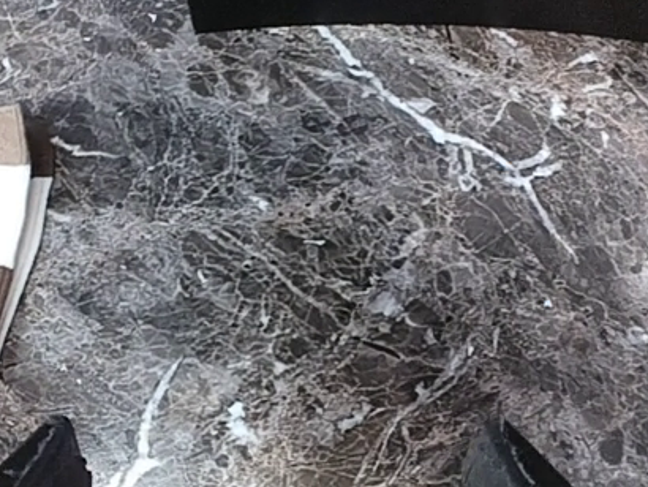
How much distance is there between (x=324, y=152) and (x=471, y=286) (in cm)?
8.8

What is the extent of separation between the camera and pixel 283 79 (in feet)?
0.811

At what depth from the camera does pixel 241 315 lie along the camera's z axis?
0.222 metres

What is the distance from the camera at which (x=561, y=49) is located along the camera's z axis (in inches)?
10.53

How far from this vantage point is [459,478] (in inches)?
8.45

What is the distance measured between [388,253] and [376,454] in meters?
0.086

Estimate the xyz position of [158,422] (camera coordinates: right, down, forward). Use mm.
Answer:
(-68, 75, 209)

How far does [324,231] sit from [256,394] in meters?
0.075

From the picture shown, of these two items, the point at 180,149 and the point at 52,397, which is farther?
the point at 180,149

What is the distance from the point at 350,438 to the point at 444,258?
8.7 cm

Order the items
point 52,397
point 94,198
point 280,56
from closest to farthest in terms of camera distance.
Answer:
point 52,397, point 94,198, point 280,56

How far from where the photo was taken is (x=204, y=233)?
228mm

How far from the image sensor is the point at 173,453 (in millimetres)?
206

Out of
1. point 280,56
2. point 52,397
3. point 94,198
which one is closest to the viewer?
point 52,397

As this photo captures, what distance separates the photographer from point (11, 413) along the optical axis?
202mm

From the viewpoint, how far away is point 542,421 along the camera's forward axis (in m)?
0.223

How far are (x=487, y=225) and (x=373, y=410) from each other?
97 millimetres

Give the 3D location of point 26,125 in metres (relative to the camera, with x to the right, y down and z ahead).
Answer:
(-0.143, -0.059, 0.231)

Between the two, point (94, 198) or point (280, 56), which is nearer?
point (94, 198)

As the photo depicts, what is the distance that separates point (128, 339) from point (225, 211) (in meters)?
0.069

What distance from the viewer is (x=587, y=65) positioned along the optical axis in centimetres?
26.7

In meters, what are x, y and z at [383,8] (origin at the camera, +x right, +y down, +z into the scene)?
(0.030, -0.113, 0.245)
